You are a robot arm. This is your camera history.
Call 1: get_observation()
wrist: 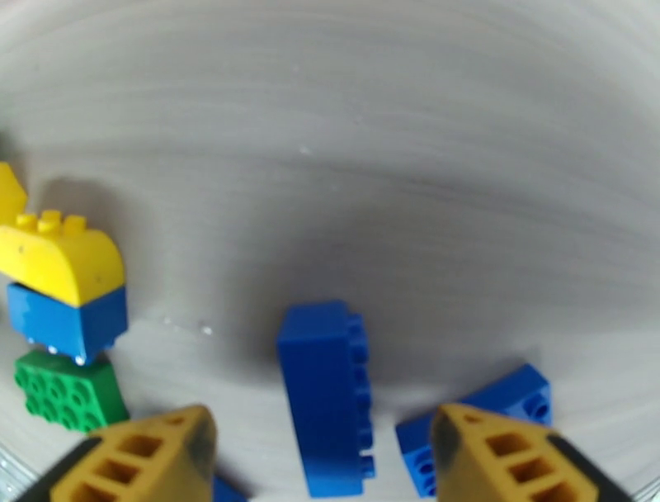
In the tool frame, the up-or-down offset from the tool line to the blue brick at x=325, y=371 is 1.8 cm up.
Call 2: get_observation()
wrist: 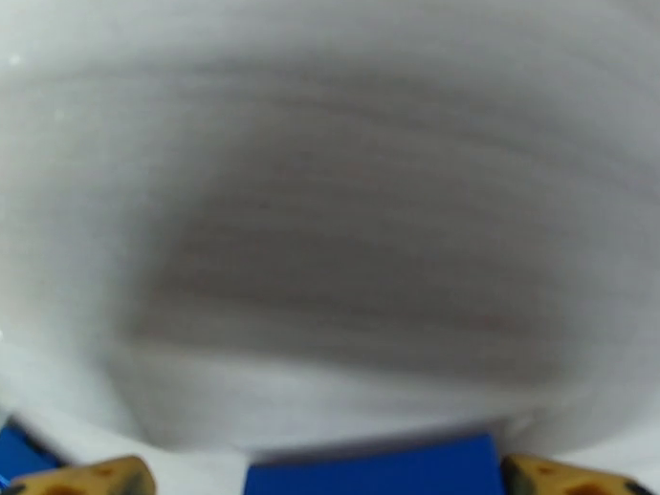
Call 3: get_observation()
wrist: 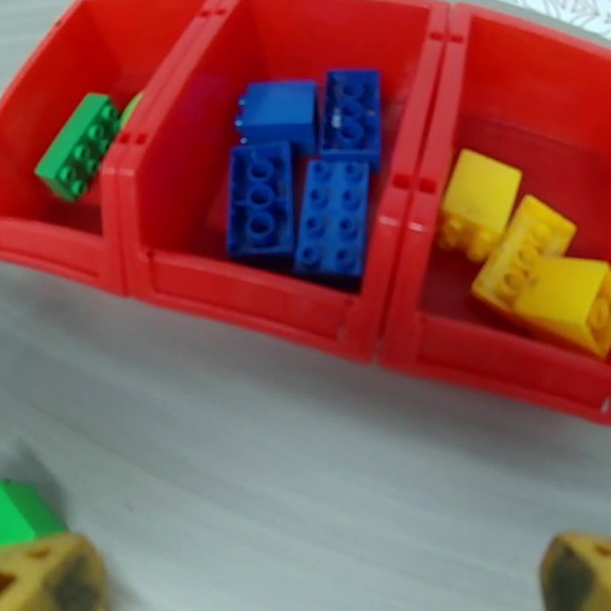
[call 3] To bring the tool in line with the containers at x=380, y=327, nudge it right.
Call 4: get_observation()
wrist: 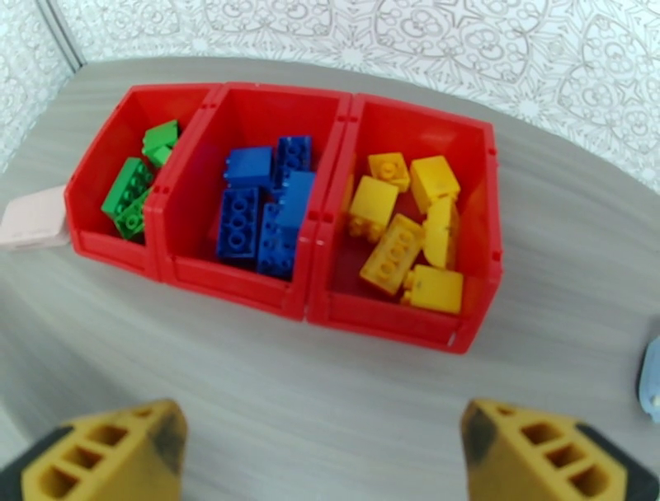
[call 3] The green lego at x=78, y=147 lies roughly 27.7 cm from the fingertips.
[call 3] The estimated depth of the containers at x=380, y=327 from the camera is 20.0 cm.
